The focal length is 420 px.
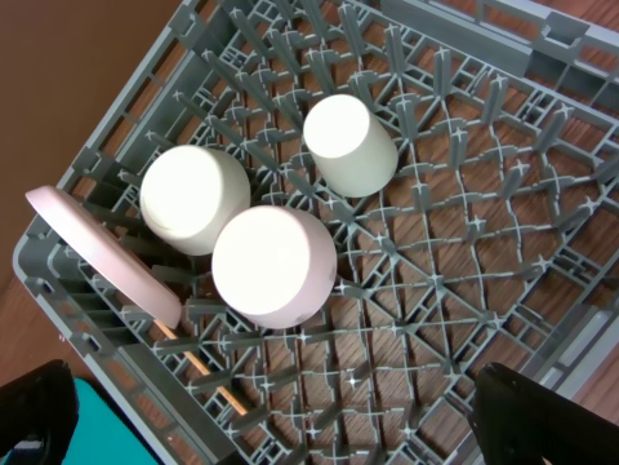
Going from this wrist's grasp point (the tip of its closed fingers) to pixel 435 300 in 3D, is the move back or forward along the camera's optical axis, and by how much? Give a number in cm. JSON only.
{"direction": "forward", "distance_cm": 30.9}

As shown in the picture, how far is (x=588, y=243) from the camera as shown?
1.246ft

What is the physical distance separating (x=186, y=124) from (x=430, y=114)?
29.2 cm

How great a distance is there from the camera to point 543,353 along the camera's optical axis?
0.365 metres

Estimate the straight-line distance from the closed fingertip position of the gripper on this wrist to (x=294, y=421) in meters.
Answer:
0.358

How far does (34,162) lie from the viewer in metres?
0.496

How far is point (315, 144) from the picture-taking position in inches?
13.90

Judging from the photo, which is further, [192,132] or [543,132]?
[192,132]

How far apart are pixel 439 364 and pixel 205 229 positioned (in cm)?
25.1

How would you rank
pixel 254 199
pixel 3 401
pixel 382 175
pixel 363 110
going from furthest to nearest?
pixel 254 199 → pixel 382 175 → pixel 363 110 → pixel 3 401

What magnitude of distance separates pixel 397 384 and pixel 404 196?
7.17 inches

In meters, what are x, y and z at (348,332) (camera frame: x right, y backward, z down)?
(0.038, -0.420, 0.099)

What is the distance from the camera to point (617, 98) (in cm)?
36.5

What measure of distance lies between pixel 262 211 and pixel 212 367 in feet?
0.646

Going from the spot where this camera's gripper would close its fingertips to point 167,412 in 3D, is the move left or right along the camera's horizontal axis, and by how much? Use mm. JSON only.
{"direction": "left", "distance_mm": 132}

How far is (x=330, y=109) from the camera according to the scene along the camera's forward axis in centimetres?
35.2

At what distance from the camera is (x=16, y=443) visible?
0.070 m

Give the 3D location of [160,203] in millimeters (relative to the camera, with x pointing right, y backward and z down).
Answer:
(-149, -407, -29)

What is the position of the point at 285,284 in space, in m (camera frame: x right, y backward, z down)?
(-0.021, -0.357, 0.044)

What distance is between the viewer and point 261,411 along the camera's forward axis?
41.5 centimetres

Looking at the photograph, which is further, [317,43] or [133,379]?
[317,43]

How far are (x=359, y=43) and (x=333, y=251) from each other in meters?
0.230

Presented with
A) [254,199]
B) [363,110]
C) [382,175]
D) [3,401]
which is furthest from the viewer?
[254,199]

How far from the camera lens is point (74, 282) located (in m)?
0.489

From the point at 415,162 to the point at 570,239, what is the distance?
150 millimetres

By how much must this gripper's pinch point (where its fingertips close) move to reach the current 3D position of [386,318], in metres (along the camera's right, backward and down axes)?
(0.082, -0.322, 0.049)
